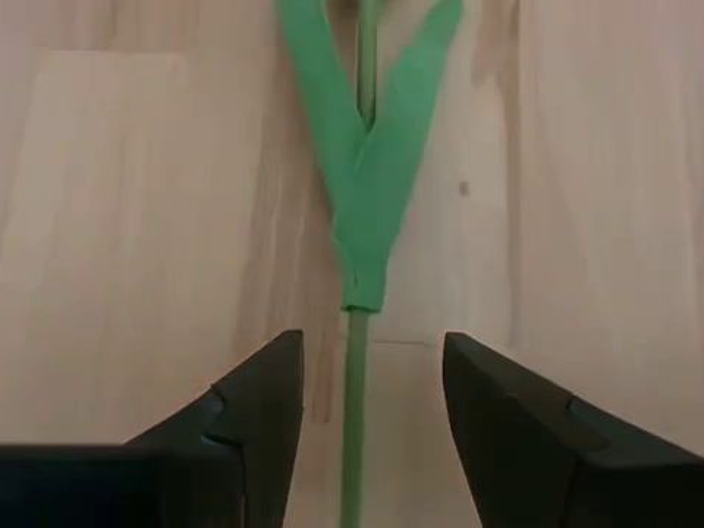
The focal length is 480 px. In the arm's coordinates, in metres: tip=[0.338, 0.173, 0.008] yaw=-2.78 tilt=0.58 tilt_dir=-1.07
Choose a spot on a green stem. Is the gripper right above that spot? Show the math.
Green stem: pixel (354, 383)
Spot straight below the gripper: (378, 350)
Gap right in the picture: about -0.006 m
Gap up in the picture: about -0.008 m
Picture right, in the arm's axes = (cos(yaw), sin(yaw)) = (cos(-2.78), sin(-2.78)) = (-0.935, -0.354)
Picture up, in the arm's axes = (-sin(yaw), cos(yaw)) = (0.354, -0.935)
Move = gap right * picture right + gap up * picture up = -0.006 * (-0.935, -0.354) + (-0.008) * (0.354, -0.935) = (0.003, 0.010) m
New position = tip + move = (0.338, 0.173) + (0.003, 0.010) = (0.341, 0.183) m
Length of the move = sqrt(0.003^2 + 0.010^2) = 0.010 m
Lined up (within 0.02 m)? 0.010 < 0.02, so yes
